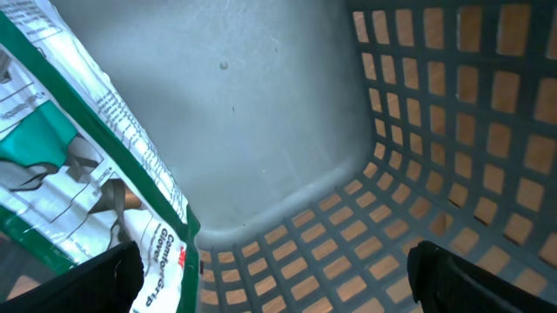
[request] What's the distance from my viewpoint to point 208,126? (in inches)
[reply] approx. 9.8 inches
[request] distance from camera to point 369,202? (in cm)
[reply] approx. 29.7 centimetres
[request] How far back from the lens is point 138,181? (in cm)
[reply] approx. 18.1 centimetres
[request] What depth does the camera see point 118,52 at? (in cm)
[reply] approx. 20.0 centimetres
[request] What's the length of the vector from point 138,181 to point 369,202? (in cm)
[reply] approx. 22.1 centimetres
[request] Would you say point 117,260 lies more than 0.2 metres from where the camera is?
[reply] no
